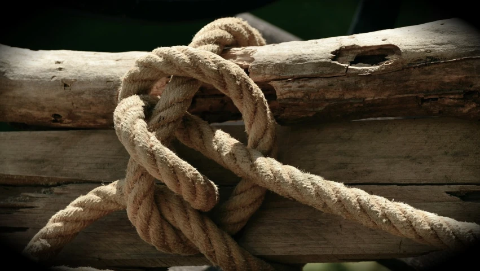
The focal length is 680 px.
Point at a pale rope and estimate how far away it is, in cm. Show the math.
Pixel: (181, 103)
Edges: (195, 35), (222, 228)
Size in the image = √((222 - 195)² + (228 - 35)²) = 195 px
Real size ≈ 16.5 cm
Distance = focal length × real size / size in the image = 680 × 16.5 / 195 = 57.5 cm
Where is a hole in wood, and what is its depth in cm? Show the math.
Pixel: (366, 55)
Edges: (331, 57), (401, 53)
Size in the image = √((401 - 331)² + (57 - 53)²) = 70 px
Real size ≈ 5.9 cm
Distance = focal length × real size / size in the image = 680 × 5.9 / 70 = 57.3 cm
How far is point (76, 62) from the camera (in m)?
0.631
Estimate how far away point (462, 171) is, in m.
0.566
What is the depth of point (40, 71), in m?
0.630
